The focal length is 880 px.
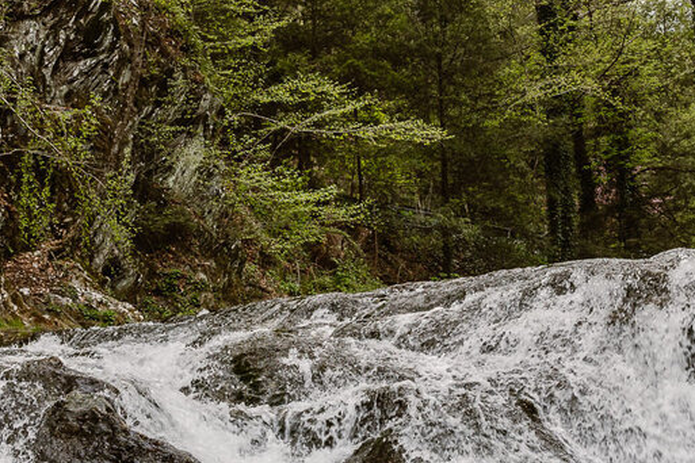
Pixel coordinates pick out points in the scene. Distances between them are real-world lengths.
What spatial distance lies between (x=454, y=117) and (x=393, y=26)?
9.52ft

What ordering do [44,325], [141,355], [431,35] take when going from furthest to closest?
[431,35], [44,325], [141,355]

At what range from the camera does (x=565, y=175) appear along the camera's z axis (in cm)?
2285

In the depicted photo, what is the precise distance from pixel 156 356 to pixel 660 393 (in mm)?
5263

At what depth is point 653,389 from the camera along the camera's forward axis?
29.0 ft

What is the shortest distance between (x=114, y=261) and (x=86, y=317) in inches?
86.8

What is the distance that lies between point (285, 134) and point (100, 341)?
10.9 meters

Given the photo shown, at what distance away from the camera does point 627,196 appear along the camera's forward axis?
1006 inches

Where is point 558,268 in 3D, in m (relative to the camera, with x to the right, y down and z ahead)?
(2.48, 0.44, 11.07)

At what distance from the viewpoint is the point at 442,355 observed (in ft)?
32.1

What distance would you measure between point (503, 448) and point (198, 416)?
2780mm

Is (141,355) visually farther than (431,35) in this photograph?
No

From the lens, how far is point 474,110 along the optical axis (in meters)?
23.6

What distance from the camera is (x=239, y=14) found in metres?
20.4

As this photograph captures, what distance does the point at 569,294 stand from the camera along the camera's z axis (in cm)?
1025

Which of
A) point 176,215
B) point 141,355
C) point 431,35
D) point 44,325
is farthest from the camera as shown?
point 431,35

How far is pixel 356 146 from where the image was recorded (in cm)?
2215

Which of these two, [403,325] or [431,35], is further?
[431,35]

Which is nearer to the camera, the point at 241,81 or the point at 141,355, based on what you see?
the point at 141,355

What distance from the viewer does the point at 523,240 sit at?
24511 mm

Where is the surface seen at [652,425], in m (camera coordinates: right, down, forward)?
(2.69, 1.75, 8.45)

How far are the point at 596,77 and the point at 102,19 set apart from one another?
1301 centimetres

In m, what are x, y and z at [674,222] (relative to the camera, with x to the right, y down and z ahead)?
(8.52, -0.24, 24.99)
